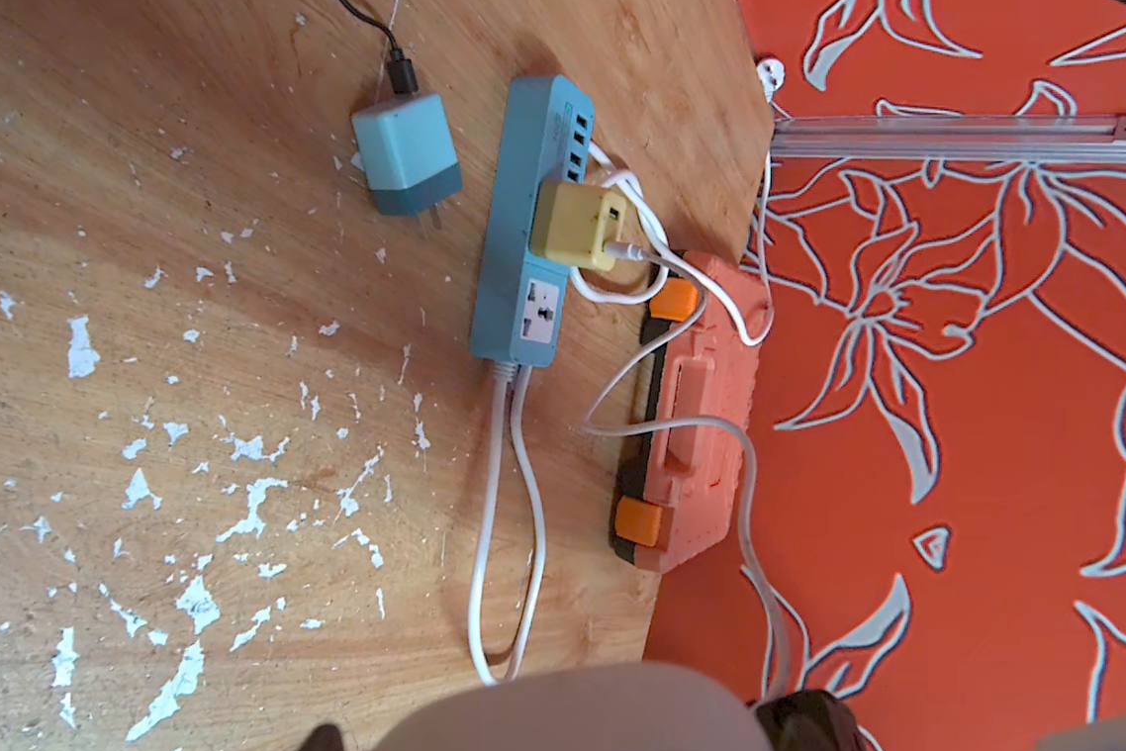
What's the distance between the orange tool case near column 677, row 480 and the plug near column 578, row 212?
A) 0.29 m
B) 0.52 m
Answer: A) 0.29 m
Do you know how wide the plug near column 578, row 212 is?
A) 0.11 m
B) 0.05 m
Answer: B) 0.05 m
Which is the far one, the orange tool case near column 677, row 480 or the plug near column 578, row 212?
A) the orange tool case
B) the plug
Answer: A) the orange tool case
